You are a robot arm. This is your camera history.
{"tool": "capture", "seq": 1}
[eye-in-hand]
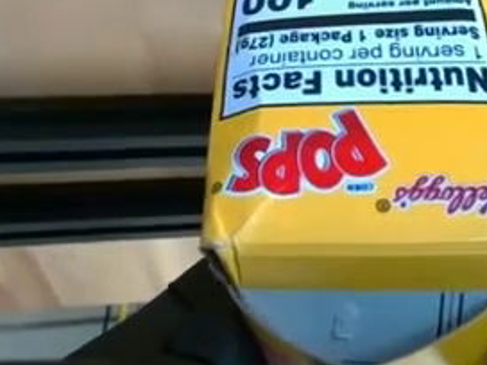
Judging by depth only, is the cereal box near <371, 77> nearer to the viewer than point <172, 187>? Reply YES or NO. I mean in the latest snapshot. YES.
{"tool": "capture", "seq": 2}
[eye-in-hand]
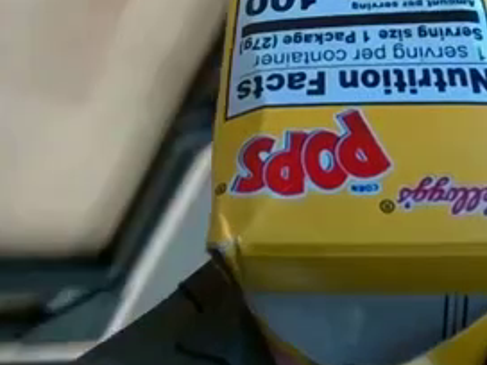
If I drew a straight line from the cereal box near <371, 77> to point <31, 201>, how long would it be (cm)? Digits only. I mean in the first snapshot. 21.7
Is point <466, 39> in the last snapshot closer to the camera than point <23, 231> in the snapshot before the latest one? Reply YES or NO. YES.
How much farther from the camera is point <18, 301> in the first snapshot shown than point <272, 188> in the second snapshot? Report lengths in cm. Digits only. 29.4
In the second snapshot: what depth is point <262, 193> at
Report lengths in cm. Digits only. 7.0
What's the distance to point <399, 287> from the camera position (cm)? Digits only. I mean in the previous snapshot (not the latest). 6.6
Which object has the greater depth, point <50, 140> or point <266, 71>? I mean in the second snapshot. point <50, 140>
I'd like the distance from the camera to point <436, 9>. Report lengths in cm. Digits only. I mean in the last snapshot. 7.7
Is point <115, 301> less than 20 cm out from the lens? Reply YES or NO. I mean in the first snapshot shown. NO.
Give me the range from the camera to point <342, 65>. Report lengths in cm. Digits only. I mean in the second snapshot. 7.6
